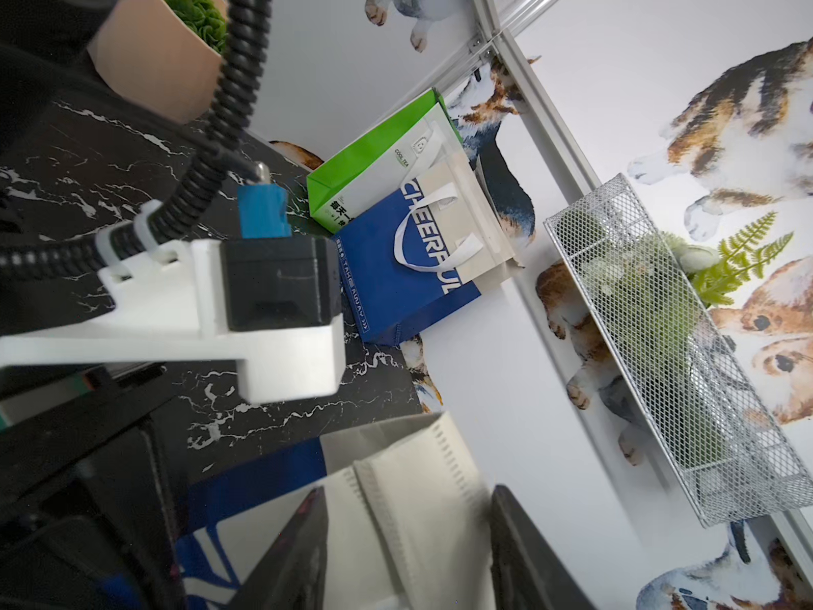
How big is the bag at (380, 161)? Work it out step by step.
Real size ≈ 26.7 cm
Endpoints: (310, 210), (447, 116)
Size in the image = sqrt((447 - 310)^2 + (210 - 116)^2) = 166 px
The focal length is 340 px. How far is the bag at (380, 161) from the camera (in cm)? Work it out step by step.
Depth = focal length * real size / size in the image = 340 * 26.7 / 166 = 54.7 cm
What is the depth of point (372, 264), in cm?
56.6
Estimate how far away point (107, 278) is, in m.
0.10
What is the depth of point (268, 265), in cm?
9.9
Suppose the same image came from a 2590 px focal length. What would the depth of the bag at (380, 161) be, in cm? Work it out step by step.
Depth = focal length * real size / size in the image = 2590 * 26.7 / 166 = 416.6 cm
